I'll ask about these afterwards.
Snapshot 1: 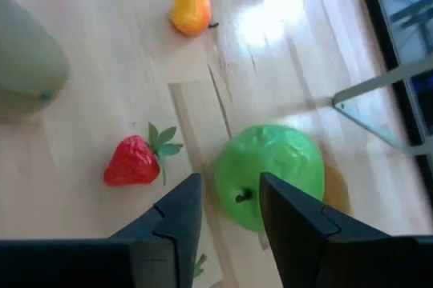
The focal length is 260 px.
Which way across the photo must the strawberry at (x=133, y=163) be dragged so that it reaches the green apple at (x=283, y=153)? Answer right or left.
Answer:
Right.
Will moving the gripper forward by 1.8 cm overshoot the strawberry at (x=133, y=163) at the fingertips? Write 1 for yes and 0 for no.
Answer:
0
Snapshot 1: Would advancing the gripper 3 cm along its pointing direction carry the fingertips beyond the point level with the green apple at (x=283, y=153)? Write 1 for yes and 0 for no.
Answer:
0
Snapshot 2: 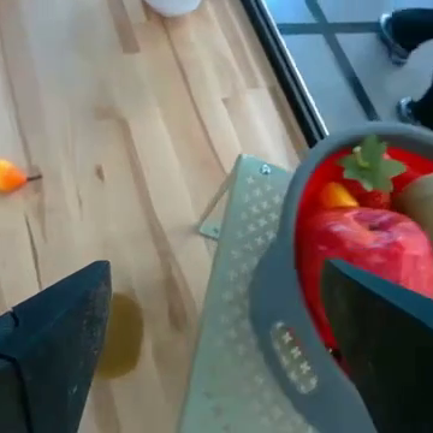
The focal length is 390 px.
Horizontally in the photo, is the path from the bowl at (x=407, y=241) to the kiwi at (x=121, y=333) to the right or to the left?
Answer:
Left.
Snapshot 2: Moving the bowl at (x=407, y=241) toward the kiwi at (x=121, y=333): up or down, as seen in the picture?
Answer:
Down.
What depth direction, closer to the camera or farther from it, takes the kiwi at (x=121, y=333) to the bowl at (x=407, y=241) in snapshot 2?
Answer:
Closer.
